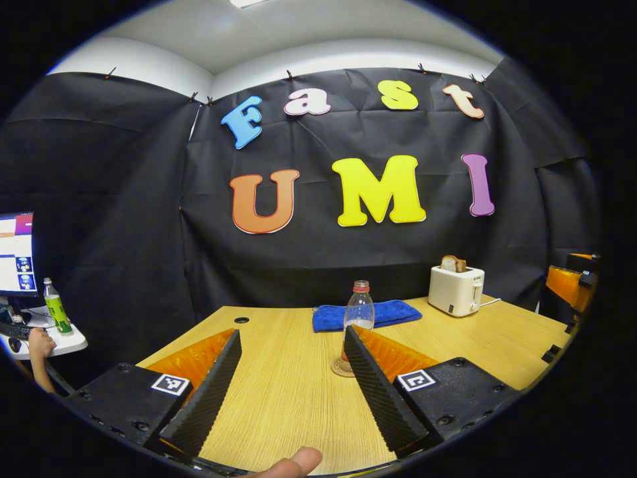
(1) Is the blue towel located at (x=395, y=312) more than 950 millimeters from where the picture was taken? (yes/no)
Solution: No.
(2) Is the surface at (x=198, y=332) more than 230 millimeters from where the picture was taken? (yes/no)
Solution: Yes.
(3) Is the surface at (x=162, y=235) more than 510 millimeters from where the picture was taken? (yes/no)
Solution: Yes.
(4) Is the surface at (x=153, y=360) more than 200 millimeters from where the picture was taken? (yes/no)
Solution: Yes.
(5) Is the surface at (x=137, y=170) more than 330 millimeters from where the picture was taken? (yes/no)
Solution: Yes.
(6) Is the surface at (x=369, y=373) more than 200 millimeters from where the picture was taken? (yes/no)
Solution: No.
